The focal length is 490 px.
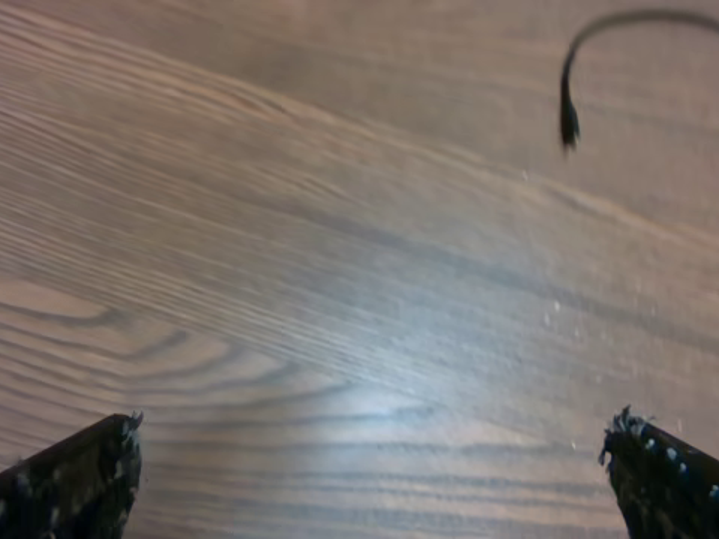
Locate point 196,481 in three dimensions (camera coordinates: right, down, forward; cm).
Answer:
(-7.9, 10.3, 23.9)

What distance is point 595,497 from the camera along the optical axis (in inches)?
10.12

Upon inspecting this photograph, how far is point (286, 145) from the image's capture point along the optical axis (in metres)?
0.302

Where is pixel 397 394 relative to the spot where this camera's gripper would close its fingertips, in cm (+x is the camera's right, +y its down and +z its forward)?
(1.8, 3.4, 16.7)

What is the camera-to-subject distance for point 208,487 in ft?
0.784

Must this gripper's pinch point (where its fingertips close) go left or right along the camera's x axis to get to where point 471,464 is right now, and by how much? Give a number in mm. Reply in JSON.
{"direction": "right", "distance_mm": 56}

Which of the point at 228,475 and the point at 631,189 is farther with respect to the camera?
the point at 631,189

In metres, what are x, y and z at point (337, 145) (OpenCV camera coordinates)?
(-0.013, -0.077, 0.305)

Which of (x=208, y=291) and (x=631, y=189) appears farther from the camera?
(x=631, y=189)

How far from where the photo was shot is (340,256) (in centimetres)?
28.4

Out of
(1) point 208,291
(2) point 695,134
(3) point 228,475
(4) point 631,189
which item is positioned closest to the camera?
(3) point 228,475

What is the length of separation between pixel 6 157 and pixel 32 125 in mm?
24

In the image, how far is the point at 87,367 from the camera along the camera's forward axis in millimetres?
250

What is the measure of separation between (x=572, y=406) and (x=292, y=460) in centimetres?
15.8

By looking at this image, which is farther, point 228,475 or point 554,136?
point 554,136

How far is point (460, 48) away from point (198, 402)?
11.28 inches

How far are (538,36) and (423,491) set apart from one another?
12.67 inches

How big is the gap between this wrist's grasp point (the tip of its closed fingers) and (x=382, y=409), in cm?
17.0

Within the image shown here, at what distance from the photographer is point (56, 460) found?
7.6 cm

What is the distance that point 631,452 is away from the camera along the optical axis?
8.7 cm

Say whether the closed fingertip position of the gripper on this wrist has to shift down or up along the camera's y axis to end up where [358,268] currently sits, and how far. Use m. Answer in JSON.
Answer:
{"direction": "up", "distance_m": 0.034}

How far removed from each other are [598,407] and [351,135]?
221mm

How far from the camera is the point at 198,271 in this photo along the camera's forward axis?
0.890 feet

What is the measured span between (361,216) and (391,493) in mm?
154

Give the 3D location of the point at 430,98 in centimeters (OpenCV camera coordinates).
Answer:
(4.8, -11.5, 32.5)

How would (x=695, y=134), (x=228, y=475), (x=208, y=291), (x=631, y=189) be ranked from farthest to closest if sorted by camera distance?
(x=695, y=134), (x=631, y=189), (x=208, y=291), (x=228, y=475)

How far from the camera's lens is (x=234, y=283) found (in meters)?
0.272
